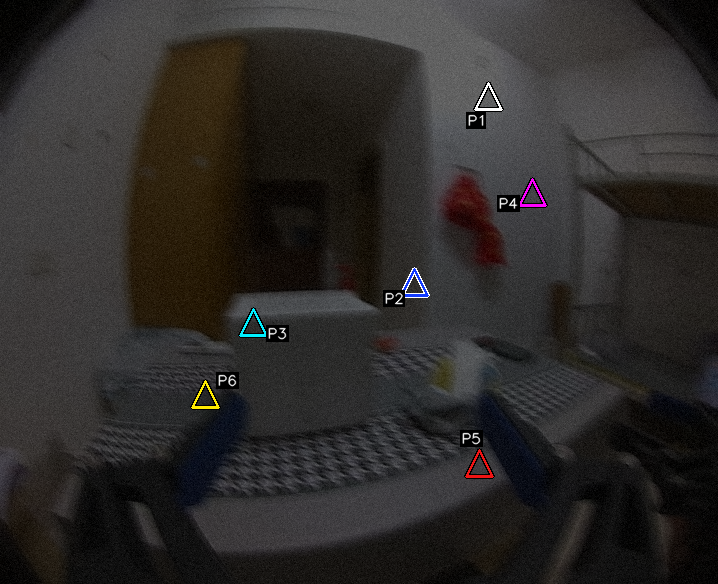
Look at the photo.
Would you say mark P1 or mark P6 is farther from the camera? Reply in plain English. Between mark P1 and mark P6, the object deeper in the scene is mark P1.
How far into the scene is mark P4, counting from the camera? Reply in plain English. The camera sees mark P4 at a depth of 178.7 cm.
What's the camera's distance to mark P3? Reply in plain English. From where the picture was taken, mark P3 is about 28.0 cm away.
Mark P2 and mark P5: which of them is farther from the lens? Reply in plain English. Between mark P5 and mark P2, the one that lies farther from the camera is mark P2.
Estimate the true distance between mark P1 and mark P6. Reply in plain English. distance from mark P1 to mark P6 is roughly 249.4 cm
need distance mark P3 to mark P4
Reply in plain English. Measured in 3D, the distance from mark P3 to mark P4 is 236.3 cm.
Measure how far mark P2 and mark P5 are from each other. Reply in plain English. A straight line from mark P2 to mark P5 would be 159.7 cm long.
